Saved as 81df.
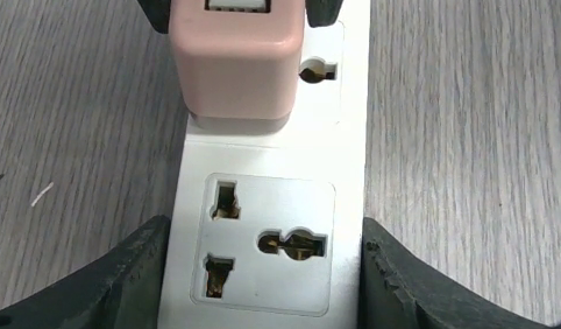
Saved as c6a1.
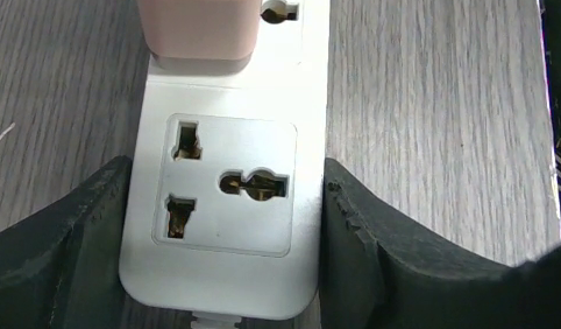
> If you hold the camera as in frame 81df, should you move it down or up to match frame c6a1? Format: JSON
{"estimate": "down"}
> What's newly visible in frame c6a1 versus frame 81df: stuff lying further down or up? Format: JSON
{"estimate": "down"}
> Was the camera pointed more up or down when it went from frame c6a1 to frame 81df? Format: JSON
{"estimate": "up"}
